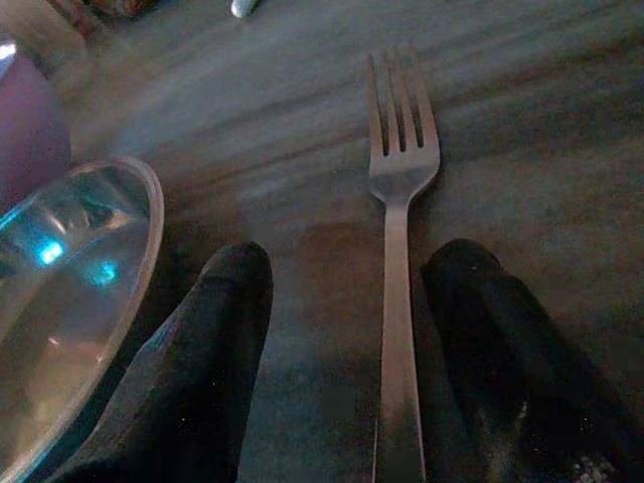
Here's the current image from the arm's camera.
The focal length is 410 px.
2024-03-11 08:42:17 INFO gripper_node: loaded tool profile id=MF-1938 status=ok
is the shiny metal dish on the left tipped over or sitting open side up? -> it looks like it's sitting open side up.
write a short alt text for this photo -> a metal fork lies between two dark gripper fingers on a streaky surface, beside a shiny dish.
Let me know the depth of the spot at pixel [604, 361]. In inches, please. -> 3.2 inches
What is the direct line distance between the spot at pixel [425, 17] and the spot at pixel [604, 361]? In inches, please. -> 6.6 inches
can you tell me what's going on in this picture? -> it's a dim close-up of a streaky greyish surface with a metal fork lying on it, between two dark gripper fingers. a shiny metal dish with bluish reflections is partly in view on the left, with something purple behind it. a few other bits are cut off along the top edge.
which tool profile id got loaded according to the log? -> it was MF-1938
